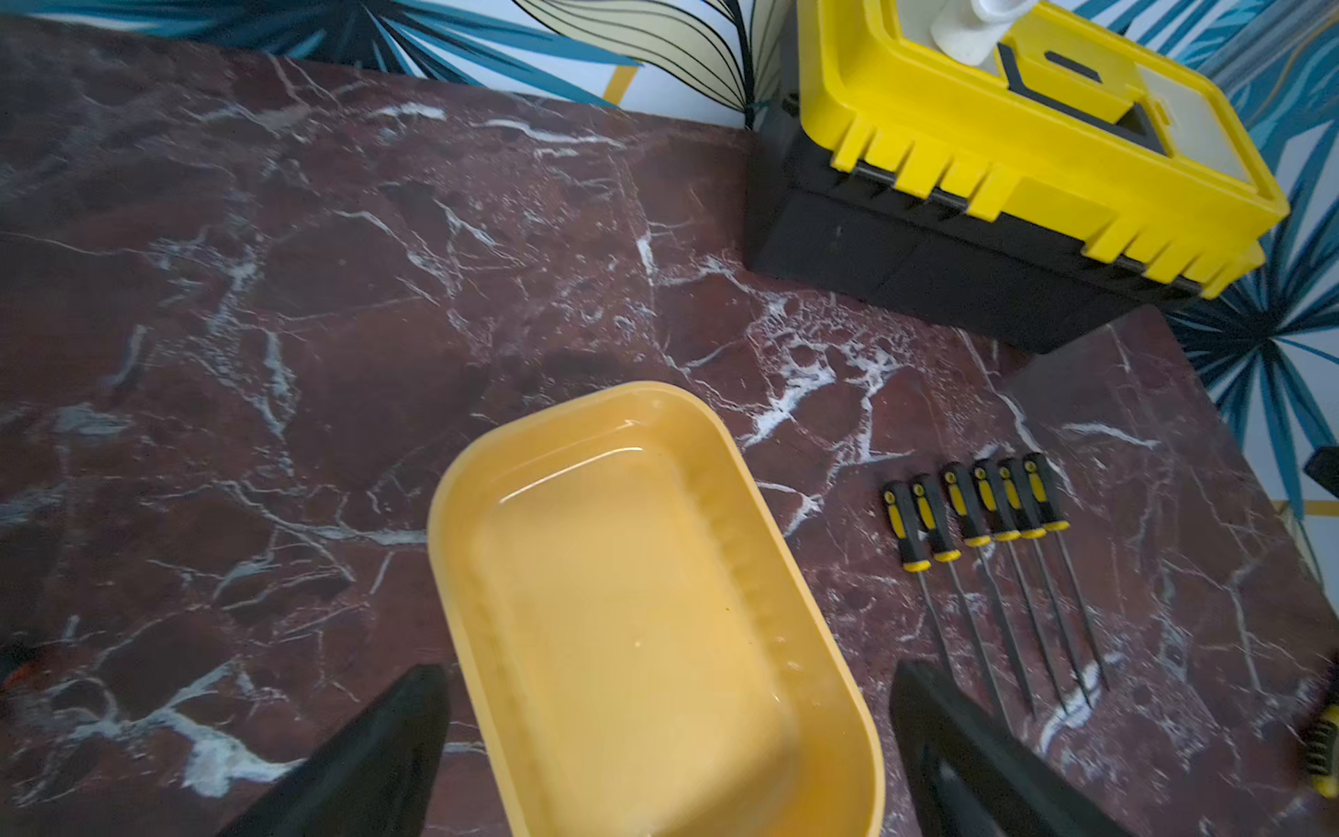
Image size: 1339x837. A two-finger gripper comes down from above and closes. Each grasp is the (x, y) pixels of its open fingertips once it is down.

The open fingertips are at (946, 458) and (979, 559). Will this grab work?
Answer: Yes

